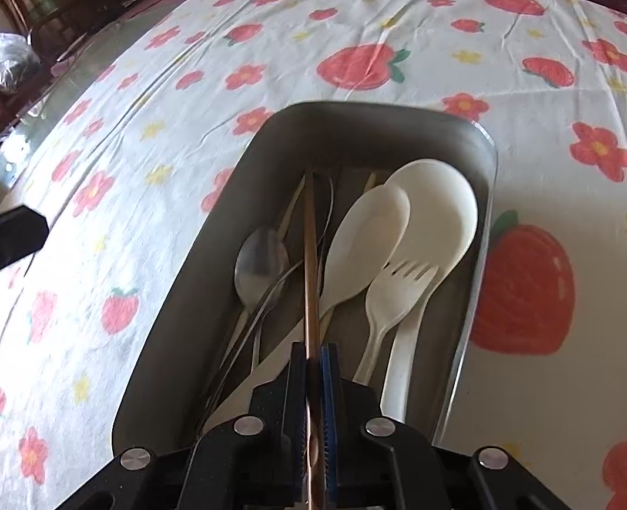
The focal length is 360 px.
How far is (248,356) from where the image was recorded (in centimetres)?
17.9

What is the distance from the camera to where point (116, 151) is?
31.9 centimetres

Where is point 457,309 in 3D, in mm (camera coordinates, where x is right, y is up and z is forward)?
(71, -26, 166)

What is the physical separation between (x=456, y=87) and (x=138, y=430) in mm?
301

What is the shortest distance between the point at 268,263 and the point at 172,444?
0.352 ft

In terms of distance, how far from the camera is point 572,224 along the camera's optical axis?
6.73 inches

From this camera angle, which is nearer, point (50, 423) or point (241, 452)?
point (241, 452)

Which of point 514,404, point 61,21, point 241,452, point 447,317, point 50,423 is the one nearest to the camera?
point 241,452

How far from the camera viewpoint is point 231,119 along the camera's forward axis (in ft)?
0.945

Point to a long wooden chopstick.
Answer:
(310, 246)

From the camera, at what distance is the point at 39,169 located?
37.2cm

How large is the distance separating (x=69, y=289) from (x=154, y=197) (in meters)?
0.103

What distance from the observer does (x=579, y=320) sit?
0.146 meters

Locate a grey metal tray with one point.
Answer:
(482,223)

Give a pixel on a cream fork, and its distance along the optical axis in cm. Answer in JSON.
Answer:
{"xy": [400, 287], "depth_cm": 15.6}

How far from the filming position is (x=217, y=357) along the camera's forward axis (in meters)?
0.178

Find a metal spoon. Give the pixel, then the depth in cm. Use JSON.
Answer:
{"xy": [261, 260], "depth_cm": 18.9}

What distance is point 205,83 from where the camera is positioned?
33.6 cm

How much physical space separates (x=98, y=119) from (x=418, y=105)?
37.9 cm

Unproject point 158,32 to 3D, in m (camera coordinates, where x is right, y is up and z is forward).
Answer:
(-0.264, 0.385, 0.496)

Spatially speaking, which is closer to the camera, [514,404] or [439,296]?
[514,404]
